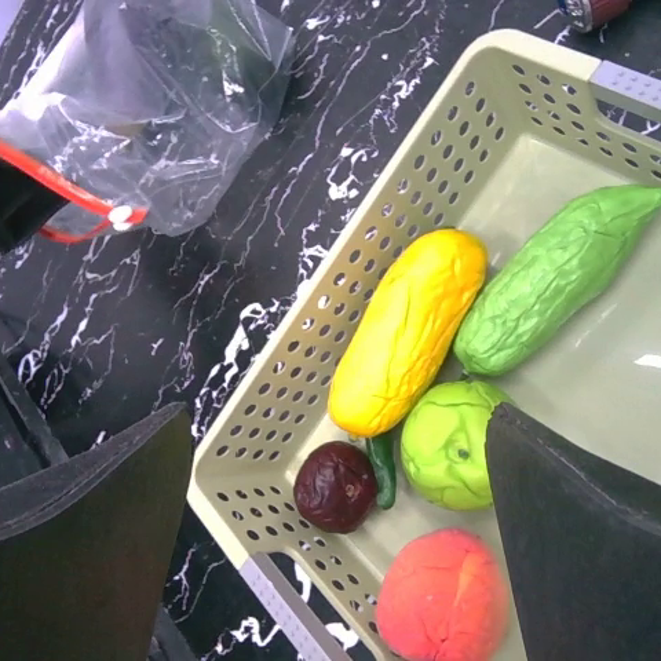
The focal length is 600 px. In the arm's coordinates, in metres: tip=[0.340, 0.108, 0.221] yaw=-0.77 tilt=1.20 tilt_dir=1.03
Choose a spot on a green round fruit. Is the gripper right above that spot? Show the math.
Green round fruit: pixel (456, 441)
Going straight down, the gripper lands at: (525, 459)
Gap right in the picture ≈ -0.016 m
Gap up in the picture ≈ 0.005 m
Picture right, in the arm's axes = (cos(yaw), sin(yaw)) = (cos(-0.77), sin(-0.77)) = (0.718, -0.696)
Picture up, in the arm's axes = (-sin(yaw), cos(yaw)) = (0.696, 0.718)
Move = gap right · picture right + gap up · picture up = -0.016 · (0.718, -0.696) + 0.005 · (0.696, 0.718) = (-0.008, 0.015) m
Target = tip + move = (0.340, 0.108) + (-0.008, 0.015) = (0.332, 0.123) m
Distance to move = √((-0.008)² + 0.015²) = 0.017 m
Lined up (within 0.02 m)? 0.017 < 0.02, so yes
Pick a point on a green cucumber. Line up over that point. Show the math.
Green cucumber: pixel (559, 269)
Going straight down, the gripper lands at: (525, 459)
Gap right in the picture ≈ 0.035 m
Gap up in the picture ≈ 0.086 m
Picture right, in the arm's axes = (cos(yaw), sin(yaw)) = (cos(-0.77), sin(-0.77)) = (0.718, -0.696)
Picture up, in the arm's axes = (-sin(yaw), cos(yaw)) = (0.696, 0.718)
Move = gap right · picture right + gap up · picture up = 0.035 · (0.718, -0.696) + 0.086 · (0.696, 0.718) = (0.085, 0.037) m
Target = tip + move = (0.340, 0.108) + (0.085, 0.037) = (0.425, 0.145) m
Distance to move = √(0.085² + 0.037²) = 0.093 m
Lined up before the move (within 0.02 m)? 0.093 ≥ 0.02, so no
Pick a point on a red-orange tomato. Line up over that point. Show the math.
Red-orange tomato: pixel (442, 599)
Going straight down, the gripper lands at: (525, 459)
Gap right in the picture ≈ -0.030 m
Gap up in the picture ≈ -0.065 m
Picture right, in the arm's axes = (cos(yaw), sin(yaw)) = (cos(-0.77), sin(-0.77)) = (0.718, -0.696)
Picture up, in the arm's axes = (-sin(yaw), cos(yaw)) = (0.696, 0.718)
Move = gap right · picture right + gap up · picture up = -0.030 · (0.718, -0.696) + (-0.065) · (0.696, 0.718) = (-0.067, -0.026) m
Target = tip + move = (0.340, 0.108) + (-0.067, -0.026) = (0.273, 0.082) m
Distance to move = √((-0.067)² + (-0.026)²) = 0.072 m
Lined up before the move (within 0.02 m)? 0.072 ≥ 0.02, so no
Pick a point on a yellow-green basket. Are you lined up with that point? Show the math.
Yellow-green basket: pixel (305, 351)
Going straight down, the gripper lands at: (525, 459)
Gap right in the picture ≈ -0.104 m
Gap up in the picture ≈ 0.060 m
Picture right, in the arm's axes = (cos(yaw), sin(yaw)) = (cos(-0.77), sin(-0.77)) = (0.718, -0.696)
Picture up, in the arm's axes = (-sin(yaw), cos(yaw)) = (0.696, 0.718)
Move = gap right · picture right + gap up · picture up = -0.104 · (0.718, -0.696) + 0.060 · (0.696, 0.718) = (-0.033, 0.115) m
Target = tip + move = (0.340, 0.108) + (-0.033, 0.115) = (0.307, 0.223) m
Distance to move = √((-0.033)² + 0.115²) = 0.120 m
Lined up (within 0.02 m)? 0.120 ≥ 0.02, so no
